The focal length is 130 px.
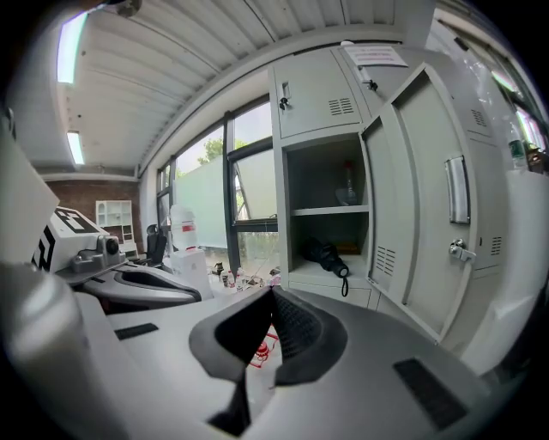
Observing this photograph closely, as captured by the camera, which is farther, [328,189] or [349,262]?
[328,189]

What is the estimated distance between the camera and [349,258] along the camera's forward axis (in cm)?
49.3

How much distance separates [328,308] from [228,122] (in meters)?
1.997

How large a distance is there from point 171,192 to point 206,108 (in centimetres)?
177.4

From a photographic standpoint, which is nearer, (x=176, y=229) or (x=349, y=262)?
(x=349, y=262)

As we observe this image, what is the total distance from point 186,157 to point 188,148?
0.591ft

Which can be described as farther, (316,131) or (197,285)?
(197,285)

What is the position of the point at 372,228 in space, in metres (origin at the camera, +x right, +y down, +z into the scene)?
(0.256, 0.019, 0.292)

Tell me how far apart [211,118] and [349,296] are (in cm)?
238.7

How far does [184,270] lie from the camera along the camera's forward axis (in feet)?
3.380

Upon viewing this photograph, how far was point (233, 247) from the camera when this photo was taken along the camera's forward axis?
1.460m

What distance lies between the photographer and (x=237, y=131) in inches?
57.59

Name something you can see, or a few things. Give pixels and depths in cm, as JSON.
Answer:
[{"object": "umbrella", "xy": [324, 253], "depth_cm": 42.1}, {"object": "bottle", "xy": [348, 184], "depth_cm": 56.4}]

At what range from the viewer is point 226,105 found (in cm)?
130.5

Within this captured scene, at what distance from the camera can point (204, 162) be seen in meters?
1.760

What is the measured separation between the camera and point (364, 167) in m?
0.382

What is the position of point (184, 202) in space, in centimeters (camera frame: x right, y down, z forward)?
(-161.6, -33.5, 204.6)

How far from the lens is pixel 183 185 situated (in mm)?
2073
